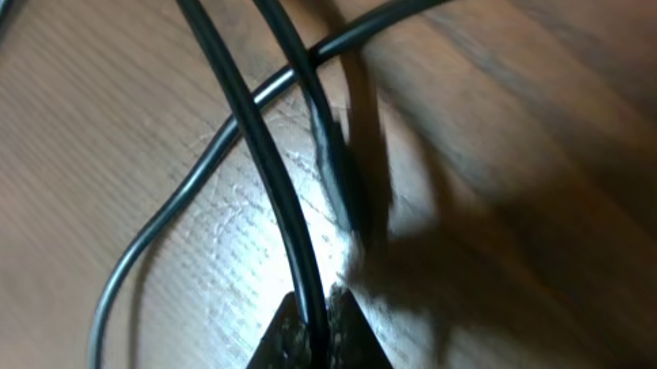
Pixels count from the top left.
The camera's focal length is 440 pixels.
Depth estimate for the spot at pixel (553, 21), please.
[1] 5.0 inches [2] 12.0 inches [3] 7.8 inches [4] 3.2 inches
4
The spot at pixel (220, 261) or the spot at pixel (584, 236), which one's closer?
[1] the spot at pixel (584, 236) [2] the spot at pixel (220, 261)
1
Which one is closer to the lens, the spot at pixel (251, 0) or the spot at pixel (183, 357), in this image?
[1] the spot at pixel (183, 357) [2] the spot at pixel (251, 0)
2
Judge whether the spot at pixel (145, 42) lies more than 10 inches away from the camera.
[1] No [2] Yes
1
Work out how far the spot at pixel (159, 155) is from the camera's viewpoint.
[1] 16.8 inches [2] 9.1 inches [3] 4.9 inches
3
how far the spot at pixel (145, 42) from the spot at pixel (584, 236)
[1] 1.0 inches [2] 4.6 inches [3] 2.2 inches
2
